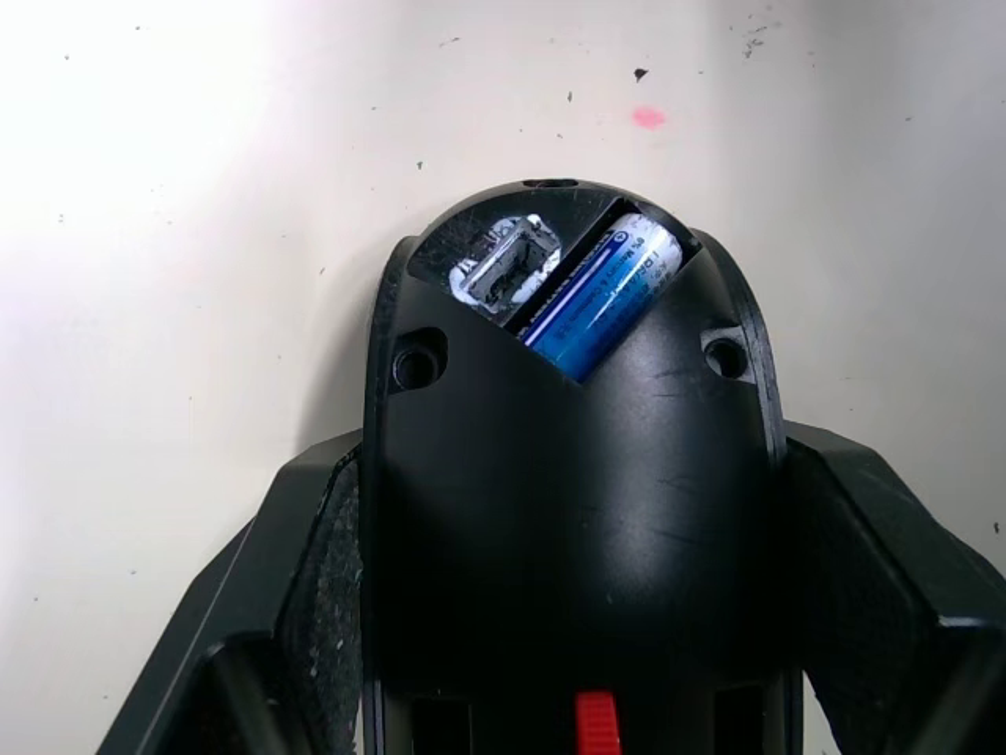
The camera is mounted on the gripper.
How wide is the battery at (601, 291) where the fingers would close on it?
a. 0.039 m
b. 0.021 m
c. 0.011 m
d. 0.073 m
c. 0.011 m
